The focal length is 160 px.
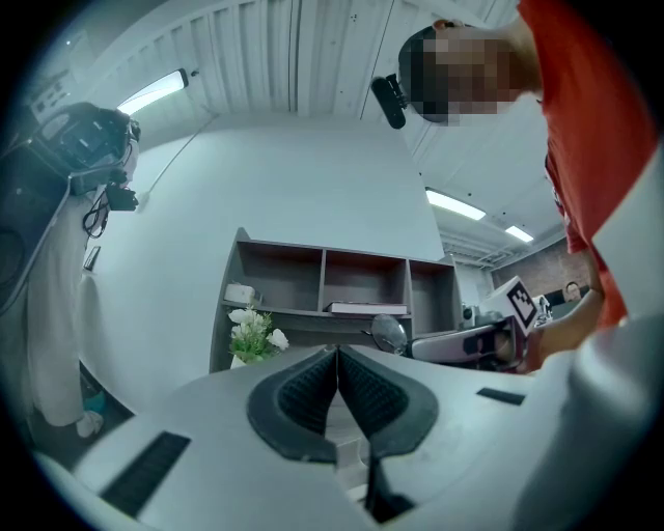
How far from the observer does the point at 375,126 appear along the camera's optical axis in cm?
124.0

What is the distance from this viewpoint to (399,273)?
0.576 m

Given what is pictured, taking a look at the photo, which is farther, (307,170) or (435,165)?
(435,165)

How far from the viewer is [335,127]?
1.116 m

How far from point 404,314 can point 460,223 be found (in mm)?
3513

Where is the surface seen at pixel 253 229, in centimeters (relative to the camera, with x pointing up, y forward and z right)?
(16.3, 66.8, -36.5)

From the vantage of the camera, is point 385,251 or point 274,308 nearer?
point 274,308

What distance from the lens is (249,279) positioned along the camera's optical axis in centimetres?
56.9

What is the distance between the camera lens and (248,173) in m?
0.797

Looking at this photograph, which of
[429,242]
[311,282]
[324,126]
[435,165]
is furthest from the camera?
[435,165]

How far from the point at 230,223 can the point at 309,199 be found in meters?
0.410

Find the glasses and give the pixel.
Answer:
(390,335)

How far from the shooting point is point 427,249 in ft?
2.494

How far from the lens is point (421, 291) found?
65.5 cm

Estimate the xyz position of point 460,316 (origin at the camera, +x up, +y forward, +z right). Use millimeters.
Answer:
(-212, 516, 517)

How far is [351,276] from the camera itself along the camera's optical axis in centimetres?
62.8

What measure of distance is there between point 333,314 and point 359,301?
0.179m

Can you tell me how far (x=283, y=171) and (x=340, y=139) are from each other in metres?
0.601
